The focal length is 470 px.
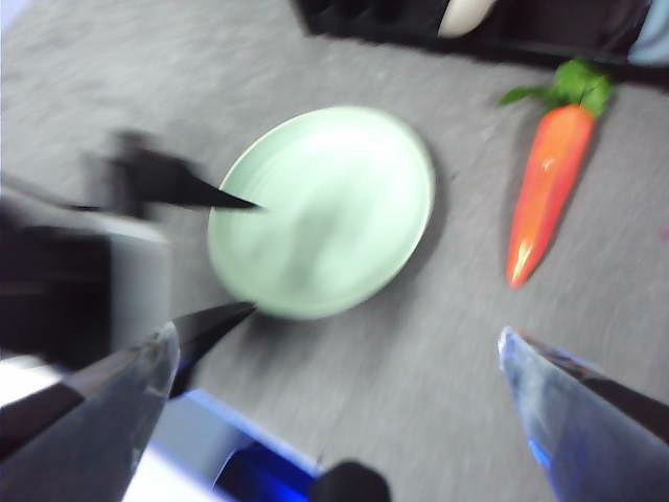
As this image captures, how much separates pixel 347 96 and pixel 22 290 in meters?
0.356

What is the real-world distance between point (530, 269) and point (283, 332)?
0.647ft

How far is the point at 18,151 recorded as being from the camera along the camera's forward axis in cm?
59.6

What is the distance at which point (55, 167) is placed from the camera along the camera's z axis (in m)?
0.560

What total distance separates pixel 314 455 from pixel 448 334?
0.431 feet

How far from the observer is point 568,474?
0.103 m

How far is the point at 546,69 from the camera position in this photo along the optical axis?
42.3 cm

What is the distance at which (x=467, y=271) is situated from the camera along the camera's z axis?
36.5 cm

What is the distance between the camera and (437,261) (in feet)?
1.232

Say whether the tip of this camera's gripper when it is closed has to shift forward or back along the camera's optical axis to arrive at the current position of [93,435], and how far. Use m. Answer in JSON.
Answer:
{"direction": "back", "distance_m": 0.042}

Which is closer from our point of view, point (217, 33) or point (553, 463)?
point (553, 463)

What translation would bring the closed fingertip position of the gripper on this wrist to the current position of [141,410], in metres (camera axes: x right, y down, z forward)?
(-0.046, 0.011, -0.025)

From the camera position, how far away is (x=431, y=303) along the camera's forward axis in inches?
14.28

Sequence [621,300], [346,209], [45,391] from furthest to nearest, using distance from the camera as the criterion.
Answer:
[346,209], [621,300], [45,391]

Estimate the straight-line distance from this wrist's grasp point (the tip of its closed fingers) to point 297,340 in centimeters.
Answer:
25.5

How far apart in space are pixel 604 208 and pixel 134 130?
0.491m

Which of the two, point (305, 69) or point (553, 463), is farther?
point (305, 69)

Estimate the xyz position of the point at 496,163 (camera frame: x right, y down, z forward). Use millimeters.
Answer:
(129, -72, 398)

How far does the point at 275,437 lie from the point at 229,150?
29.0 cm

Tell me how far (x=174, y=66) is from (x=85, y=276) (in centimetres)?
44.6

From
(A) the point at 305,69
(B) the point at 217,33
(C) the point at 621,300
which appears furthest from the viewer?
(B) the point at 217,33

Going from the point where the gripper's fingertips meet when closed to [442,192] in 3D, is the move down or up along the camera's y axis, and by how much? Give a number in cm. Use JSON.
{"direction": "up", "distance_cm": 7.4}

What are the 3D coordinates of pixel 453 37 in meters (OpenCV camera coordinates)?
(0.102, -0.198, 0.440)

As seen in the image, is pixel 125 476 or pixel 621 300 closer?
pixel 125 476

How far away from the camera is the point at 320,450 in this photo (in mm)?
341

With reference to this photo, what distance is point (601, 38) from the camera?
0.399m

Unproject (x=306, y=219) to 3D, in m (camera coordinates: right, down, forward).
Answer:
(-0.033, -0.028, 0.427)
